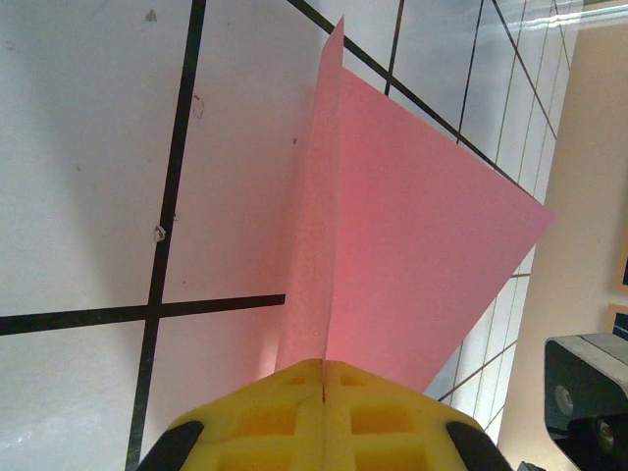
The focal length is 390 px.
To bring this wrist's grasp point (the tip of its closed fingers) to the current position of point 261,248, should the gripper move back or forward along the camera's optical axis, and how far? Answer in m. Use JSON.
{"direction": "forward", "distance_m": 0.037}

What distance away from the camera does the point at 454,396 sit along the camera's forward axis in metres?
0.355

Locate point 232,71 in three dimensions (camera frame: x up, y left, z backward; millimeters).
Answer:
(48, 23, -110)

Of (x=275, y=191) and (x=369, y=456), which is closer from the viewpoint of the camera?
(x=369, y=456)

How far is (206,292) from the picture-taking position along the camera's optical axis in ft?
0.381

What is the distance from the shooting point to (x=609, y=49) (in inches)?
22.73

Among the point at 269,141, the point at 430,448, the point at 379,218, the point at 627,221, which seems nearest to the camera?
the point at 430,448

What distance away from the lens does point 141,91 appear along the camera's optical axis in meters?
0.092

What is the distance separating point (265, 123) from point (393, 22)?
3.67 inches

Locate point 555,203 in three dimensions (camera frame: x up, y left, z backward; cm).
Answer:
(5.3, -38.0, -60.1)

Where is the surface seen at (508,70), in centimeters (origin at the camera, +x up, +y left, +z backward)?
(14.0, -16.4, -32.1)

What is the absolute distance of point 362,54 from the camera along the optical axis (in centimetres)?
15.8

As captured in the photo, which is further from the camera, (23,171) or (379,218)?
(379,218)

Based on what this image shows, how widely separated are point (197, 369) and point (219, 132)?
7.1 centimetres

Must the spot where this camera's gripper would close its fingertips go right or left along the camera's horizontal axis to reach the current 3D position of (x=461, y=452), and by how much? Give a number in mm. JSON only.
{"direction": "right", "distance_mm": 20}

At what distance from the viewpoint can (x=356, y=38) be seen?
0.153 meters

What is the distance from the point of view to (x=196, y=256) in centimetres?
11.1

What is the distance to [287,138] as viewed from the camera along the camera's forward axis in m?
0.132

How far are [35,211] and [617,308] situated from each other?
27.35 inches

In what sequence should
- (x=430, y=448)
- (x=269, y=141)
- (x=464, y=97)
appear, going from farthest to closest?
1. (x=464, y=97)
2. (x=269, y=141)
3. (x=430, y=448)

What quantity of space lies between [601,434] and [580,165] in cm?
58.1

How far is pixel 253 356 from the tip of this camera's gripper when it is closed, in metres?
0.049

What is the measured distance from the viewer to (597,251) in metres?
0.569

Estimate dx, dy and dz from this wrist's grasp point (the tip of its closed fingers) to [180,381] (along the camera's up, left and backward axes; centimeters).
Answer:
(-0.8, 4.0, -2.0)

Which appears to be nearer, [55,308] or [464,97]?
[55,308]

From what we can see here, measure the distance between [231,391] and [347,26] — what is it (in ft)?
0.459

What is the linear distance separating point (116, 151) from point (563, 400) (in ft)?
0.543
